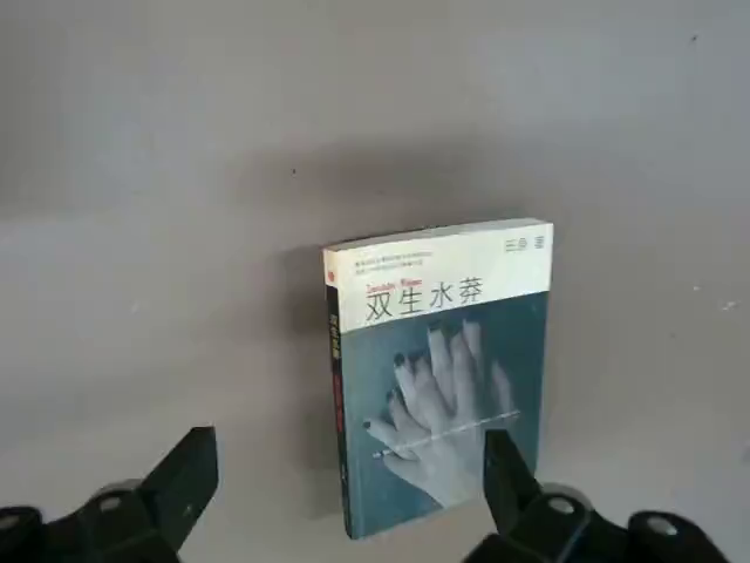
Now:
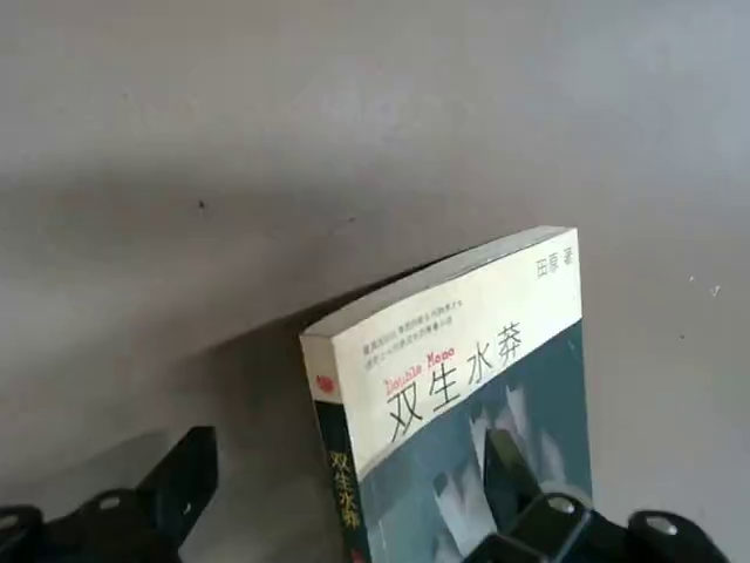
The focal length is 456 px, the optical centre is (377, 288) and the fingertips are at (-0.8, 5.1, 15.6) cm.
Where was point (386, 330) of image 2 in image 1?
[372, 256]
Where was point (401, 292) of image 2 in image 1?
[390, 238]
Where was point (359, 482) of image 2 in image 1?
[341, 333]
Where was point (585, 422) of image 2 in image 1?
[540, 369]
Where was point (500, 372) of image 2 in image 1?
[459, 306]
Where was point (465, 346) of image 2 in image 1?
[431, 282]
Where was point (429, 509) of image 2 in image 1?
[388, 371]
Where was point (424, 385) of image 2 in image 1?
[396, 296]
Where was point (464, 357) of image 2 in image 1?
[429, 288]
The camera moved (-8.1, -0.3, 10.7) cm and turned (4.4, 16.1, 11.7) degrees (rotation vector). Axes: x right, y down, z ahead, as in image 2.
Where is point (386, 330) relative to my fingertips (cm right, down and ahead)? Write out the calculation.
Same point in image 1: (372, 256)
Lens distortion: small
Without the rotation = (372, 256) rotated by (-4.4, -16.1, -11.7) degrees = (238, 306)
Shift in x = 238 − 386 = -148 px
Pixels from centre = 238 − 377 = -139 px
Depth = (focal length × move right − pixels from centre × move ahead) / shift = (456 × (-8.1) − (-139) × 10.7) / (-148) = (-3693.6 − (-1487.3)) / (-148) = -2206.3 / (-148) = 14.9 cm
Right of the camera = (x − centre x) × depth / focal length = (386 − 377) × 14.9 / 456 = 0.3 cm
Down from the camera = (y − centre y) × depth / focal length = (330 − 288) × 14.9 / 456 = 1.4 cm
Offset = (right, down, depth) − fingertips = (0.3, 1.4, 14.9) − (-0.8, 5.1, 15.6) = (1.1, -3.7, -0.7) cm
Would closing now pinch that exact spot? no
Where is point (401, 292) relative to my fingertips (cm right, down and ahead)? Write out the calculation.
Same point in image 1: (390, 238)
Lens distortion: small
Without the rotation = (390, 238) rotated by (-4.4, -16.1, -11.7) degrees = (253, 284)
Shift in x = 253 − 401 = -148 px
Pixels from centre = 253 − 377 = -124 px
Depth = (focal length × move right − pixels from centre × move ahead) / shift = (456 × (-8.1) − (-124) × 10.7) / (-148) = (-3693.6 − (-1326.8)) / (-148) = -2366.8 / (-148) = 16.0 cm
Right of the camera = (x − centre x) × depth / focal length = (401 − 377) × 16.0 / 456 = 0.8 cm
Down from the camera = (y − centre y) × depth / focal length = (292 − 288) × 16.0 / 456 = 0.1 cm
Offset = (right, down, depth) − fingertips = (0.8, 0.1, 16.0) − (-0.8, 5.1, 15.6) = (1.6, -5.0, 0.4) cm
Would closing now pinch that exact spot? no
